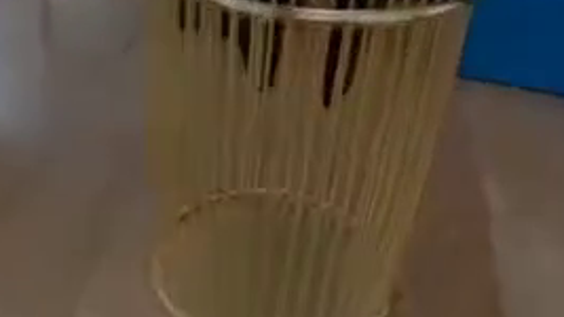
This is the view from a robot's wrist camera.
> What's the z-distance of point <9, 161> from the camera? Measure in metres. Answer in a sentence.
The camera sees point <9, 161> at a depth of 0.265 metres.
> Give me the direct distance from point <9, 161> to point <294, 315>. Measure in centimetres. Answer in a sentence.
Measured in 3D, the distance from point <9, 161> to point <294, 315> is 13.9 centimetres.
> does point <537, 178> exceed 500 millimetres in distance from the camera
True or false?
false
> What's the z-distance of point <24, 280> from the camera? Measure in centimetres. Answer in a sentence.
The depth of point <24, 280> is 21.2 centimetres.
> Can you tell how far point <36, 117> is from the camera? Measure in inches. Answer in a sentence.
Relative to the camera, point <36, 117> sits at a depth of 11.5 inches.
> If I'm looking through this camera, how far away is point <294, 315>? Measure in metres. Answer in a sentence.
The depth of point <294, 315> is 0.194 metres.
